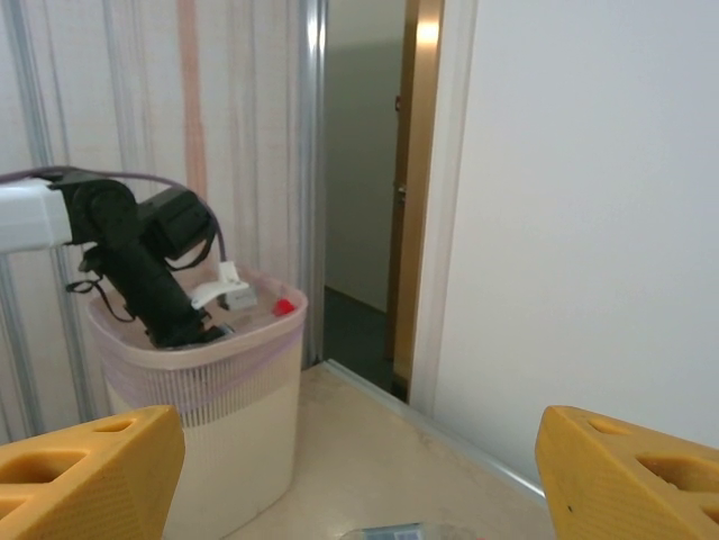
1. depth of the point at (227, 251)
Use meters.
approximately 0.861 meters
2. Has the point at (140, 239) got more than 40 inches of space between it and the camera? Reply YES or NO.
NO
